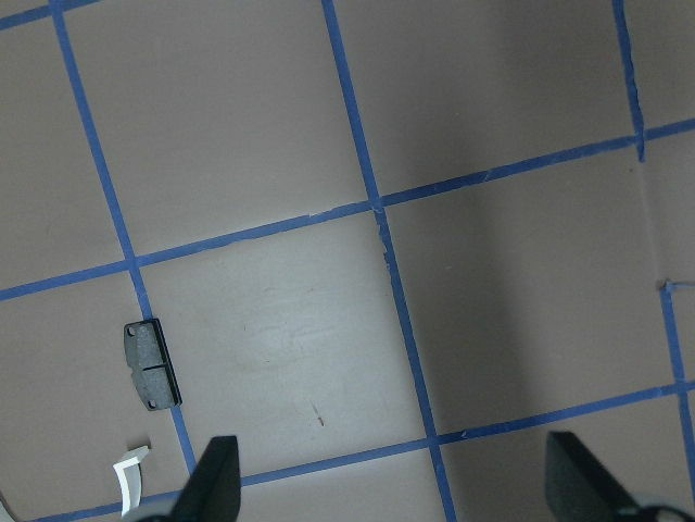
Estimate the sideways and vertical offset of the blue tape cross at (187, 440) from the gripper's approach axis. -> Move the gripper 17.8 centimetres to the left and 15.8 centimetres down.
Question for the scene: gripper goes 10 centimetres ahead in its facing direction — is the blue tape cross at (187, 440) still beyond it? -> Yes
